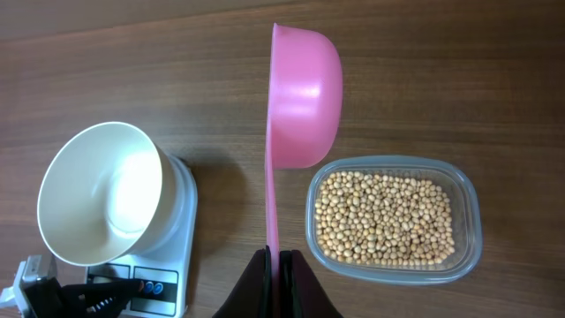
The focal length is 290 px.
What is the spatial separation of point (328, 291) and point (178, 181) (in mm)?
229

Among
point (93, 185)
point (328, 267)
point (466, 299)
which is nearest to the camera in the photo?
point (328, 267)

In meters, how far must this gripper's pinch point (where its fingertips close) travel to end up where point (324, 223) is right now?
0.206

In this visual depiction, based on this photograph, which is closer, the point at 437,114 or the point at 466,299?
the point at 466,299

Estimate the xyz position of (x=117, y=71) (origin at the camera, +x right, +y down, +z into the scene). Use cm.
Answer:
(-29.3, -15.8, 51.5)

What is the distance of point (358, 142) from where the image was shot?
1.239 ft

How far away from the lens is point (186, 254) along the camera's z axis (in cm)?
36.9

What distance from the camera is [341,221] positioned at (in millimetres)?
293

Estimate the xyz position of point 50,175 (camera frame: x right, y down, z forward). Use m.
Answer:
(-0.282, 0.021, 0.349)

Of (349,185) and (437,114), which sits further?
(437,114)

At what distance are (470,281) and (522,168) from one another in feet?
0.469

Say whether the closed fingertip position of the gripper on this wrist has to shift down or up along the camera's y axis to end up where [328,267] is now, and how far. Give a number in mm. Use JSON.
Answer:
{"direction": "down", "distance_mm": 71}

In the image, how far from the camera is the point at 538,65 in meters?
0.353

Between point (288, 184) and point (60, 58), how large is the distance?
0.532 m

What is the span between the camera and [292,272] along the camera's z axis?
2.96 inches

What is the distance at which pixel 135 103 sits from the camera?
483mm

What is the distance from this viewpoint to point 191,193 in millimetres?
386

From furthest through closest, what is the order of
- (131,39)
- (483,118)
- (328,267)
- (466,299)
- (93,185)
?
(131,39), (93,185), (483,118), (466,299), (328,267)

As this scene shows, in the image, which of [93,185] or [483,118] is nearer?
[483,118]

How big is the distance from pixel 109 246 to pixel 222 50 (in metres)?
0.334

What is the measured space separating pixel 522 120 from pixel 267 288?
40.8 cm

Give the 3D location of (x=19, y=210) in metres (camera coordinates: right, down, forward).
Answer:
(-0.435, 0.087, 0.475)

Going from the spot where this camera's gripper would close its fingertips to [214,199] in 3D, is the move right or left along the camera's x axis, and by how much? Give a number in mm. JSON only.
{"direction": "left", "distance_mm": 90}

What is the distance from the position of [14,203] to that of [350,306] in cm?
56.1

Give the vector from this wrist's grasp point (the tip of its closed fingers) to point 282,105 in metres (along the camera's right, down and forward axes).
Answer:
(0.001, -0.056, 0.022)

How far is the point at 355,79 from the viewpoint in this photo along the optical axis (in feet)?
1.326

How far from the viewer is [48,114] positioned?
1.719 ft
